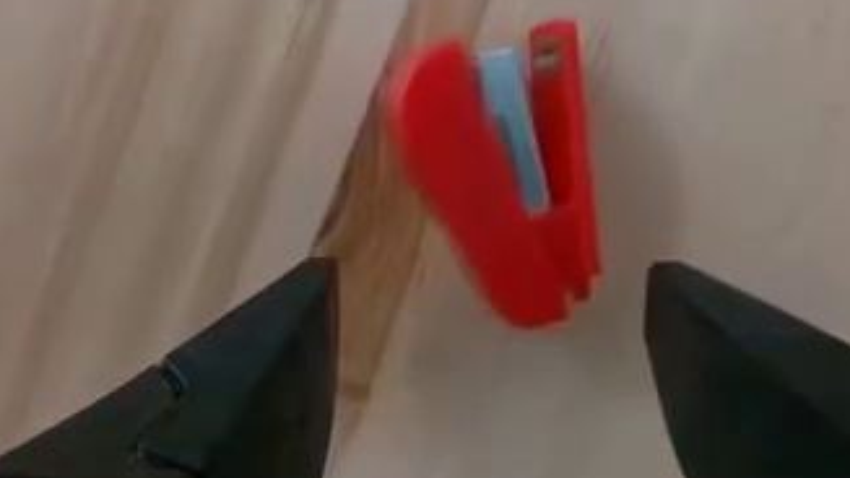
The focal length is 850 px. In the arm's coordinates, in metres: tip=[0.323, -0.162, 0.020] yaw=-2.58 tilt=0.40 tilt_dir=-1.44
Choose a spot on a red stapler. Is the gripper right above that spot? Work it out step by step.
Red stapler: pixel (505, 180)
Spot straight below the gripper: (489, 305)
Offset right in the picture ≈ 0.002 m
Offset up in the picture ≈ 0.016 m
Picture right, in the arm's axes = (cos(yaw), sin(yaw)) = (cos(-2.58), sin(-2.58)) = (-0.846, -0.533)
Picture up, in the arm's axes = (-sin(yaw), cos(yaw)) = (0.533, -0.846)
Move = offset right · picture right + offset up · picture up = 0.002 · (-0.846, -0.533) + 0.016 · (0.533, -0.846) = (0.007, -0.015) m
Goal = tip + move = (0.323, -0.162) + (0.007, -0.015) = (0.330, -0.177) m
Distance to move = √(0.007² + (-0.015)²) = 0.017 m
Lined up (within 0.02 m)? 0.017 < 0.02, so yes
